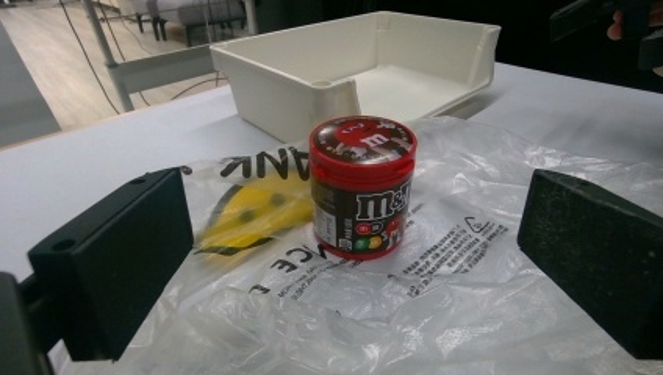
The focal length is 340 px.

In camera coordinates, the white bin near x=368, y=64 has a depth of 53 cm.
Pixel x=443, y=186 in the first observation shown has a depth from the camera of 26 cm.
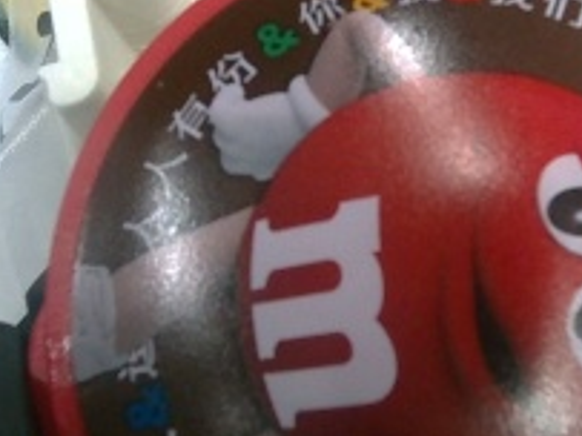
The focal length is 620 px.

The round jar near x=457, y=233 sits 4 cm from the camera.
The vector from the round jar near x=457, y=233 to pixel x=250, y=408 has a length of 2 cm.
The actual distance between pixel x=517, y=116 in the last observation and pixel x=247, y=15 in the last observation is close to 2 cm.
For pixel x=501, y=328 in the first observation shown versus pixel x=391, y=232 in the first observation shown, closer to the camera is pixel x=501, y=328 in the first observation shown.
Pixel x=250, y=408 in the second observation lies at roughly 4 cm from the camera.
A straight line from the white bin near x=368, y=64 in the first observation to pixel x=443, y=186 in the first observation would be 33 cm long.
